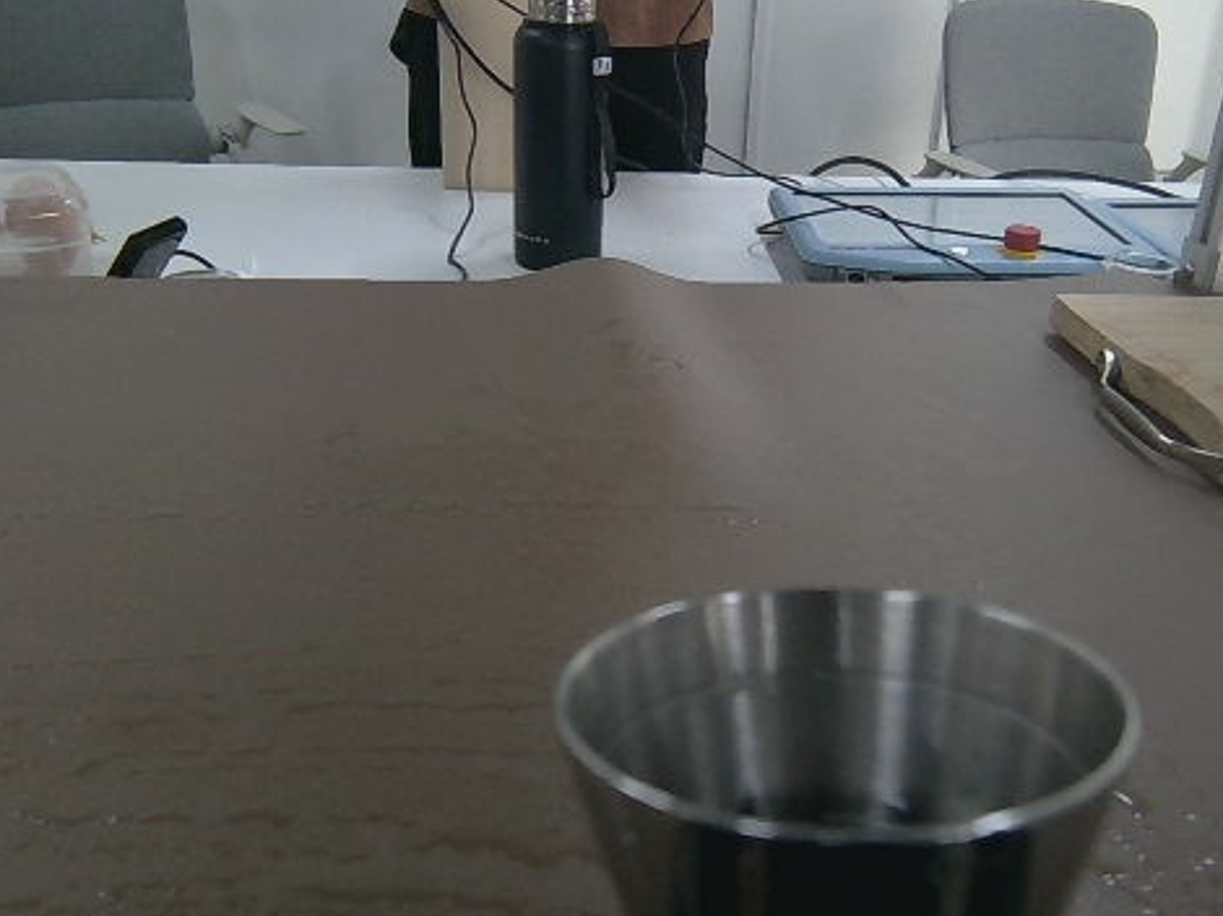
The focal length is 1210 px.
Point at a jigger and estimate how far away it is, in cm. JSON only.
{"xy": [846, 789], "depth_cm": 20.4}
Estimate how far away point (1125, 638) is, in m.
0.35
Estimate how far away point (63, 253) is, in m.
0.85
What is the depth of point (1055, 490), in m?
0.43
